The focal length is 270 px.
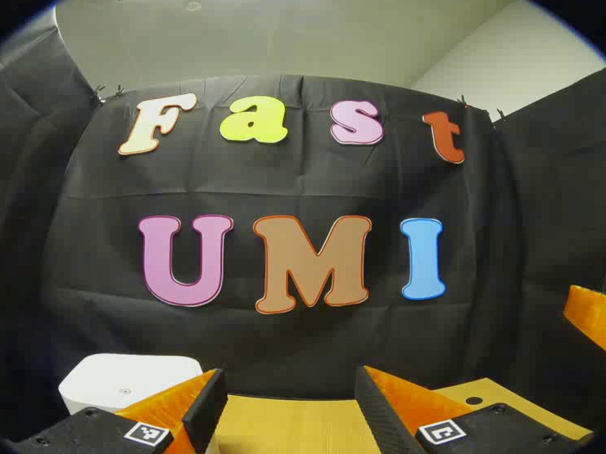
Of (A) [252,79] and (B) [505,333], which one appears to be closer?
(B) [505,333]

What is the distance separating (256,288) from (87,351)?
696mm

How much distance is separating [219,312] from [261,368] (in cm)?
22.7

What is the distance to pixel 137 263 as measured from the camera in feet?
2.15

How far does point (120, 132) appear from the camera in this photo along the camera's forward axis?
2.447 ft

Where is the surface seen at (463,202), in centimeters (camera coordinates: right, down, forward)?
(51.4, -10.0, 71.8)

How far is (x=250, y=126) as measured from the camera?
0.80m

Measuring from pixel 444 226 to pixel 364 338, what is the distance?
17.85 inches

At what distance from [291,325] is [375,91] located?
3.242 ft

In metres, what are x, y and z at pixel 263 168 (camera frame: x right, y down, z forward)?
(-0.118, -0.203, 0.756)

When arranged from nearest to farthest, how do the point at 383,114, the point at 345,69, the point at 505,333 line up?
the point at 505,333, the point at 383,114, the point at 345,69

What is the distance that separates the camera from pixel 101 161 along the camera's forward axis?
0.71 m

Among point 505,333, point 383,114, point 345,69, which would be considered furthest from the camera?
point 345,69

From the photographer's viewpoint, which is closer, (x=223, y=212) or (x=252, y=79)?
(x=223, y=212)

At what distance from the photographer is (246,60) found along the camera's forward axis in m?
1.69

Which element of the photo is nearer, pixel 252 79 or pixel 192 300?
pixel 192 300

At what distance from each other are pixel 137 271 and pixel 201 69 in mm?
1958

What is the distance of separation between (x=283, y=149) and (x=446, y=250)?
0.61 m

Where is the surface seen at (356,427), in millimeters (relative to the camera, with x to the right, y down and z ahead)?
(135, 529, 424)

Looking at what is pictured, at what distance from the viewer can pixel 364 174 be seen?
2.500ft

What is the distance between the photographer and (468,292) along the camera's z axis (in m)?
0.65

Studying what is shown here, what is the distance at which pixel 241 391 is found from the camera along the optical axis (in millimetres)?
618

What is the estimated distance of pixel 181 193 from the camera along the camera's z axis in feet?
2.34
